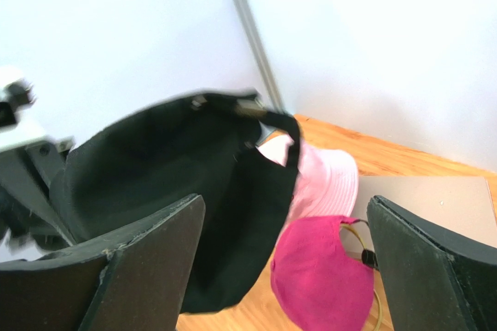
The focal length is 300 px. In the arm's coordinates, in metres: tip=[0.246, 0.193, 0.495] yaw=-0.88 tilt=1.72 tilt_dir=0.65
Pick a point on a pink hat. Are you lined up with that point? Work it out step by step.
Pink hat: pixel (321, 281)
Spot straight below the gripper: below the picture
Error right in the picture ~ -0.017 m
Error up in the picture ~ 0.086 m
Picture right, in the arm's axes = (cos(yaw), sin(yaw)) = (cos(-0.88), sin(-0.88)) = (0.637, -0.771)
Picture up, in the arm's axes = (-sin(yaw), cos(yaw)) = (0.771, 0.637)
Move = error right * picture right + error up * picture up = -0.017 * (0.637, -0.771) + 0.086 * (0.771, 0.637) = (0.055, 0.068) m
Target = tip + move = (0.246, 0.193) + (0.055, 0.068) = (0.301, 0.261) m
Length of the move = sqrt(0.055**2 + 0.068**2) = 0.087 m
Lined up (within 0.02 m)? 0.087 >= 0.02, so no
